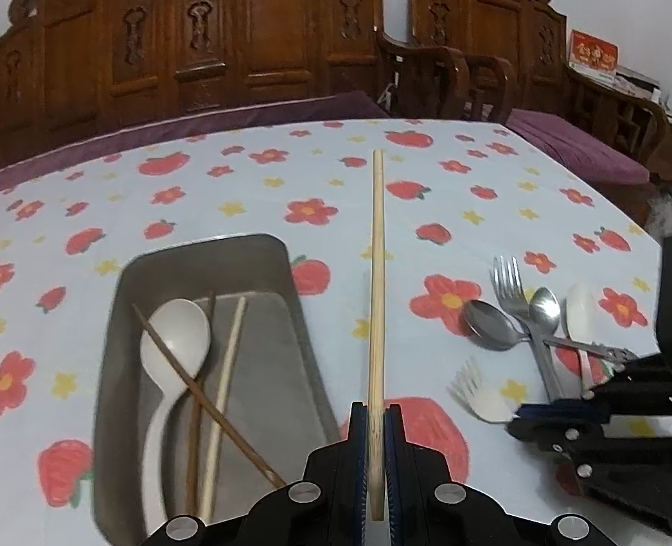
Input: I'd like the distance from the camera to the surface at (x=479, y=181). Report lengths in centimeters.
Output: 49.7 centimeters.
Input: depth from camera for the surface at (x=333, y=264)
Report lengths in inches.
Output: 13.6 inches.
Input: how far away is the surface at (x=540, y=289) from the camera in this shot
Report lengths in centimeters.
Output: 29.7 centimeters.
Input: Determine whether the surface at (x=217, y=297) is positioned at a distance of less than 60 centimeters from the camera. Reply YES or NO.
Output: YES.
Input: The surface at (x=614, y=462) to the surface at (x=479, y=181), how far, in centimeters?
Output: 42.3 centimeters.
